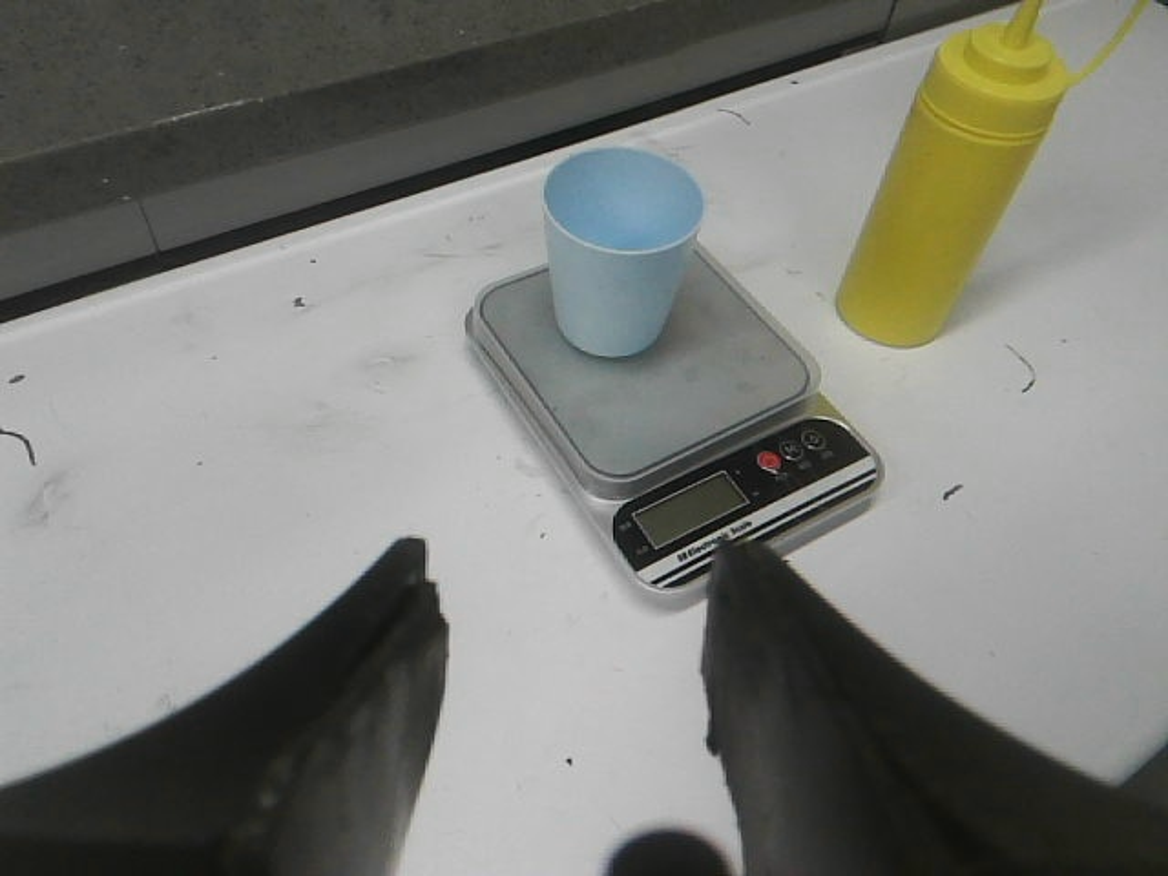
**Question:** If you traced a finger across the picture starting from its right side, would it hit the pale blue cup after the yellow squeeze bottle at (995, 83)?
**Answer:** yes

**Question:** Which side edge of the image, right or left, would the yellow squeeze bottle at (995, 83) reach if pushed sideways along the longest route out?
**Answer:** left

